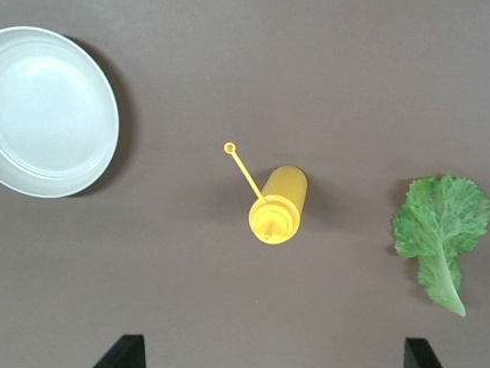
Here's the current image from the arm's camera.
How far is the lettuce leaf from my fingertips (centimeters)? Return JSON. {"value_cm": 40.3}
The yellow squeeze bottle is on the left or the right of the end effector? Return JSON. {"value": "left"}
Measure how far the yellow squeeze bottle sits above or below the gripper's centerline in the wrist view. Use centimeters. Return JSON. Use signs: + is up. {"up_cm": 0.9}
